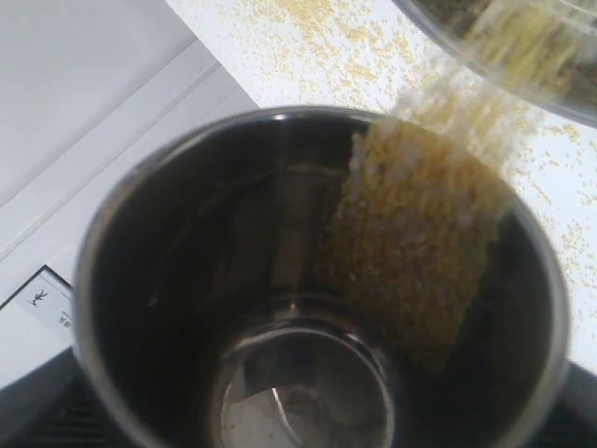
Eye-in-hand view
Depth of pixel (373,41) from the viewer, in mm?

I'd estimate 291 mm.

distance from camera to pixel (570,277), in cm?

Around 34 cm.

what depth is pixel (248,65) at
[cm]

The depth is 47 cm.

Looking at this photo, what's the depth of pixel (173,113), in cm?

Pixel (173,113) sits about 90 cm away.

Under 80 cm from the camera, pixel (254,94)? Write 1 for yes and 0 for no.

1

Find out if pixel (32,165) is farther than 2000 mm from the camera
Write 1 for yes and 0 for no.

0

